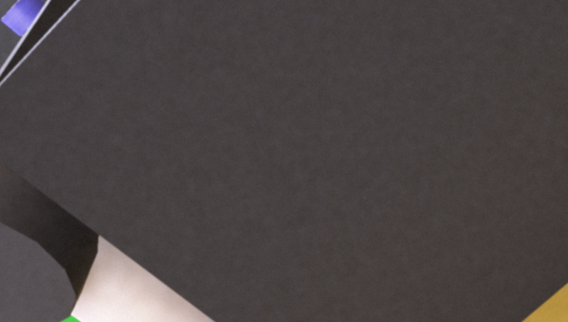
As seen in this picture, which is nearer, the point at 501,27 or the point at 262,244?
the point at 501,27

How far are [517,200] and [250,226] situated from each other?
4.18 inches

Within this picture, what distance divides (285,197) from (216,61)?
2.31 inches

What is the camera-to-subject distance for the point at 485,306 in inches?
12.66

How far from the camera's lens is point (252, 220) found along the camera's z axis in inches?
11.41

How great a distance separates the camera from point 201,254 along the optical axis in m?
0.292

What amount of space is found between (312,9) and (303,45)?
0.50 inches

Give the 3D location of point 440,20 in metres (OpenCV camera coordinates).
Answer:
(0.055, -0.049, 0.270)

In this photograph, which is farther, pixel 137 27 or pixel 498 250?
pixel 498 250

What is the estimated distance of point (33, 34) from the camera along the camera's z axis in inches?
14.31

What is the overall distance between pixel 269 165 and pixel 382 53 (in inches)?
2.26

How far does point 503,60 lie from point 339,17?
0.064 metres

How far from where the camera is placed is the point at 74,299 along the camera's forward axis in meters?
0.381

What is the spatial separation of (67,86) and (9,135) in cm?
2.7

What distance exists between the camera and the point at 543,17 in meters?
0.275

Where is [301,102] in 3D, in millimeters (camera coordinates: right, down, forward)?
(6, -21, 274)

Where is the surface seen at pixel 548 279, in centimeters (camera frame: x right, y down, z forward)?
(11.1, 5.0, 32.1)

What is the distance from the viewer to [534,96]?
0.287 metres

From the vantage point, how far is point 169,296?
418 mm

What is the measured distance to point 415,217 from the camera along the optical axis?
30.0 centimetres
